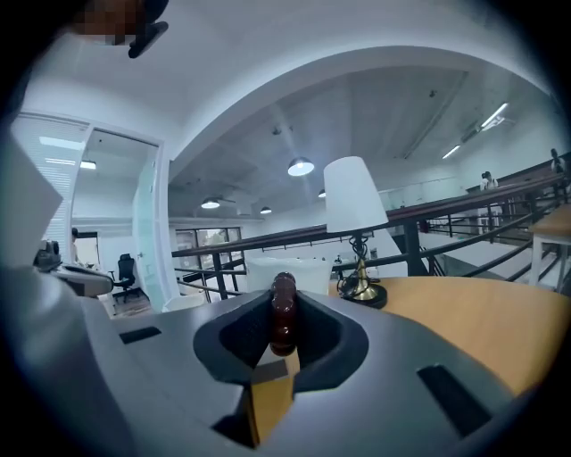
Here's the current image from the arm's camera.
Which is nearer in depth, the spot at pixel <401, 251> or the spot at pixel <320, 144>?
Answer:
the spot at pixel <401, 251>
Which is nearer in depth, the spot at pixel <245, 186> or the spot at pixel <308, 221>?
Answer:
the spot at pixel <245, 186>
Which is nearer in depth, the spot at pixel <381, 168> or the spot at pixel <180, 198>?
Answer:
the spot at pixel <180, 198>
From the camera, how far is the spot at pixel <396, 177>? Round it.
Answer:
about 4.3m
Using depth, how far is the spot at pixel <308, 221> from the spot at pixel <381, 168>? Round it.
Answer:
about 3.8m
